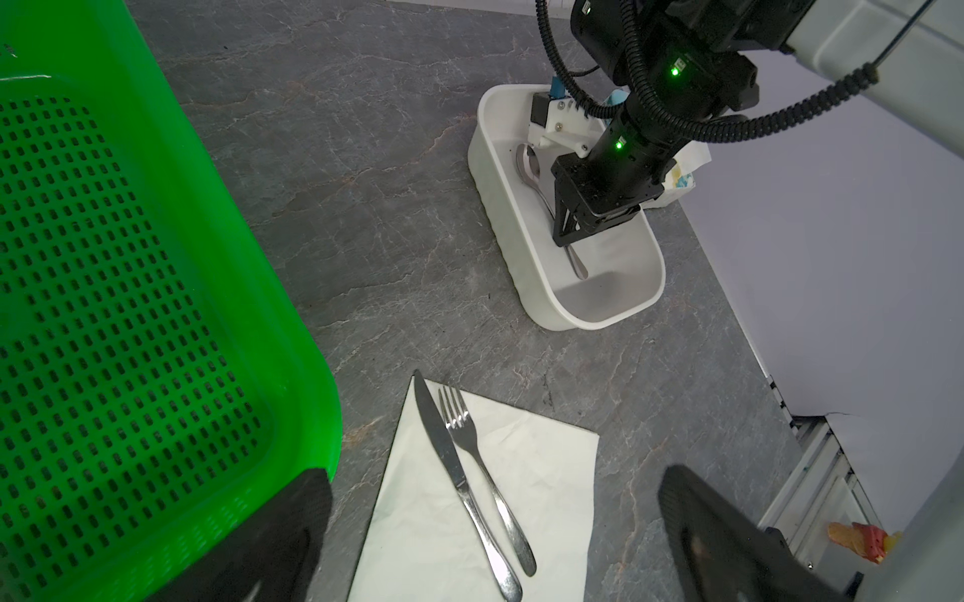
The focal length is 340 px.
From the camera's view, the hand is located, with respect to the fork at (468, 442), on the right.
The tub at (520, 282) is the target; the vertical direction the fork at (468, 442) needs to travel in the image is up.
Looking at the gripper, you'd find the tub at (520, 282) off to the right in this shot.
